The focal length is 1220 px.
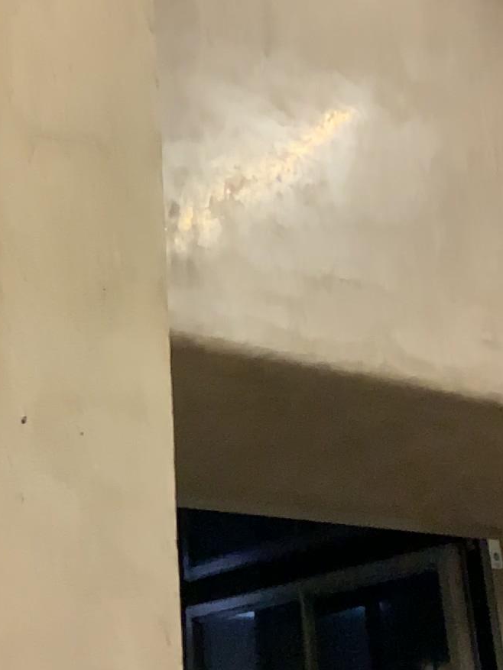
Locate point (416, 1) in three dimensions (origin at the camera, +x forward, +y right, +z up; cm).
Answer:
(371, 50, 102)

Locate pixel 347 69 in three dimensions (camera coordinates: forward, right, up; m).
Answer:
(3.40, 0.27, 0.74)

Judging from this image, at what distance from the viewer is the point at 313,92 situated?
328 cm

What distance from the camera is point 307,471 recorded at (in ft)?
11.0

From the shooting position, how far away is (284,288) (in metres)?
2.98

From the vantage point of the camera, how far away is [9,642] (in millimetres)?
2046

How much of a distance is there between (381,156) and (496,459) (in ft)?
3.03

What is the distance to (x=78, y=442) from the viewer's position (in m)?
2.27

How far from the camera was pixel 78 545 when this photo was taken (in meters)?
2.19

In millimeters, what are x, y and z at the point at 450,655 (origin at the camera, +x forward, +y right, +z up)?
(3896, 622, -1002)

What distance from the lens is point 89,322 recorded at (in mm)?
2380

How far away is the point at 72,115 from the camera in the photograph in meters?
2.53

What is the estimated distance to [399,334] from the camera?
317 centimetres
